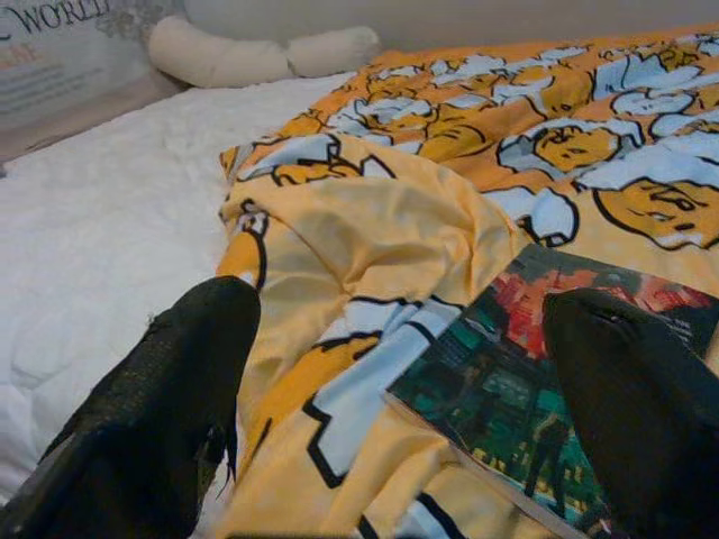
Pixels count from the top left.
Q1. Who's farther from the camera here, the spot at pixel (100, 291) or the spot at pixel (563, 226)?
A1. The spot at pixel (100, 291) is farther.

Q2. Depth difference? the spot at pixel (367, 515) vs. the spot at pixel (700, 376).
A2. The gap is 163 millimetres.

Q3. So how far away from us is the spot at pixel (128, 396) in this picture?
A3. Its depth is about 61 millimetres.

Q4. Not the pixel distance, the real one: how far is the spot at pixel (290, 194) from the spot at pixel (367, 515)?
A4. 267 millimetres or so.

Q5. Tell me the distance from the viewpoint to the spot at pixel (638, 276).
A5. Depth: 343 millimetres.

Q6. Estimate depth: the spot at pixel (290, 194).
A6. About 404 millimetres from the camera.

